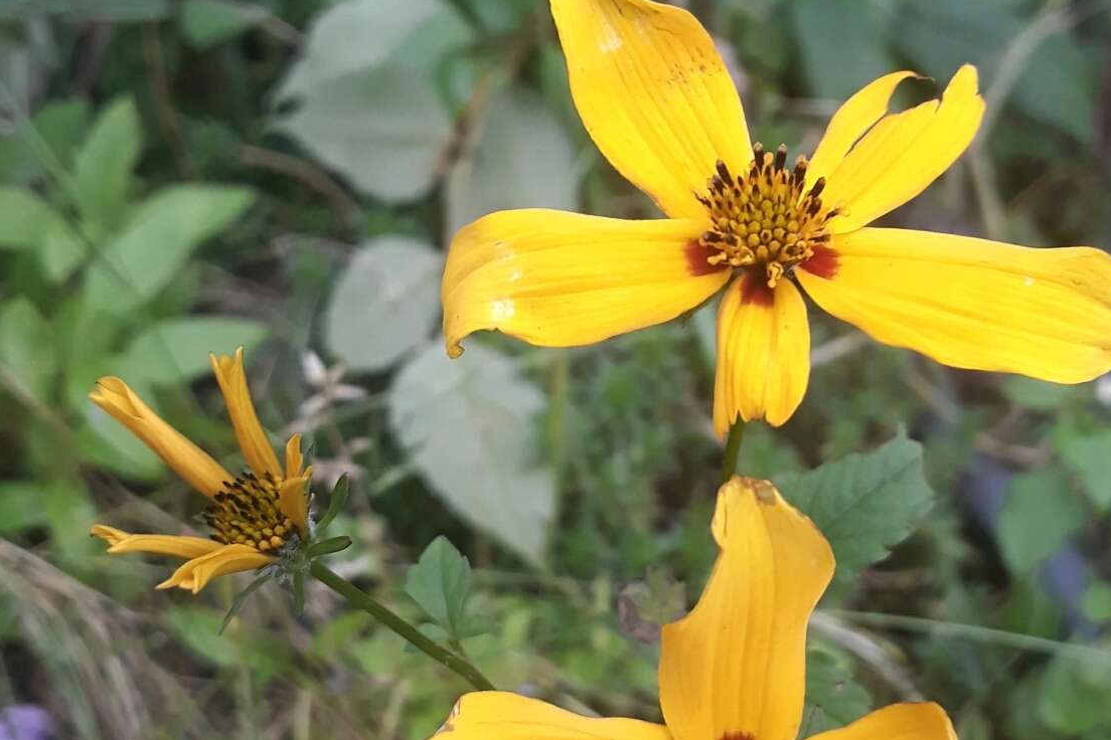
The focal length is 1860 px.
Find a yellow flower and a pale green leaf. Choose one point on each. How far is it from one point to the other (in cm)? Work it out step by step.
Yellow flower: pixel (765, 225), depth ~ 14.6 cm
Pale green leaf: pixel (479, 441), depth ~ 22.7 cm
Offset in the image plane ~ 3.7 cm
Depth offset = 22.7 - 14.6 = 8.1 cm
Total distance = sqrt(offset in the image plane**2 + depth offset**2) = sqrt(3.7**2 + 8.1**2) = 8.9 cm
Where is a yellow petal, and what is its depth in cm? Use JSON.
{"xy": [983, 302], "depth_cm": 14.4}
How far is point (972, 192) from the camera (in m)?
0.280
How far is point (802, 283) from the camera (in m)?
0.146
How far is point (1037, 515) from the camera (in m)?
0.227
